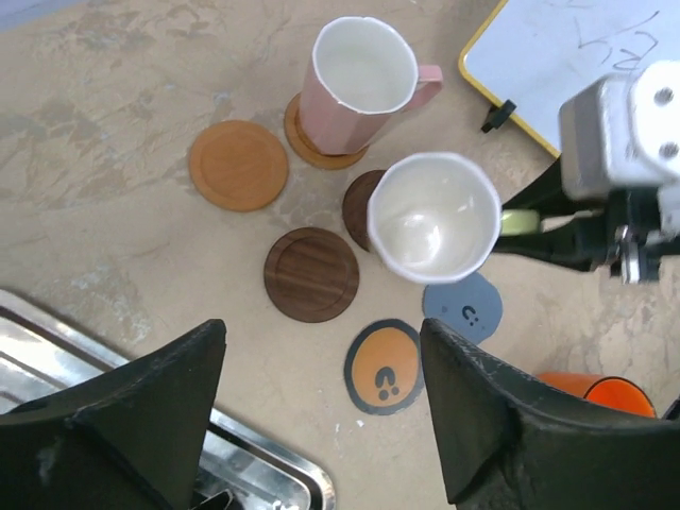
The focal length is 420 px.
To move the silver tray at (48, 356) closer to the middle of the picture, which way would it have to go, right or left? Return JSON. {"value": "right"}
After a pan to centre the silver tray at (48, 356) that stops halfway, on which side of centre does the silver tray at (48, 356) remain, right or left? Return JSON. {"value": "left"}
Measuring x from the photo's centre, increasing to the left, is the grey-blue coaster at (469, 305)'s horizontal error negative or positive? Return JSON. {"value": "negative"}
